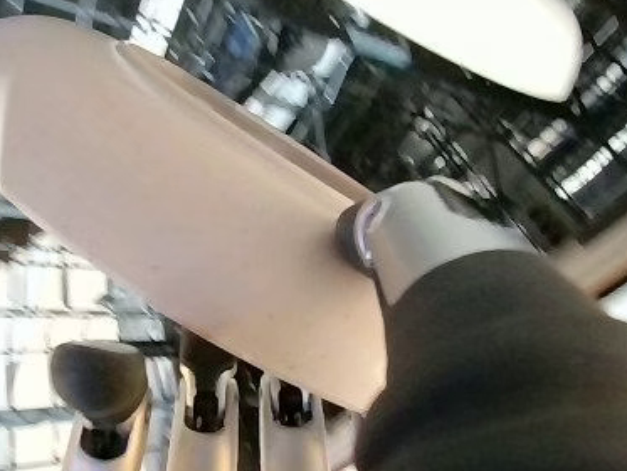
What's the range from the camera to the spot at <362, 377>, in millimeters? 113
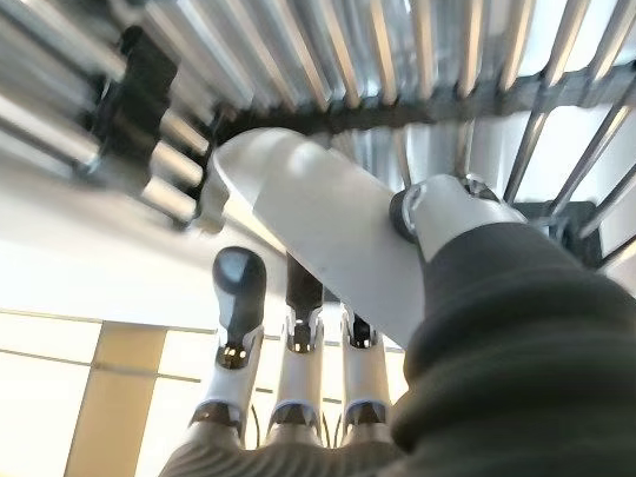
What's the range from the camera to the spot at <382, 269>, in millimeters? 104
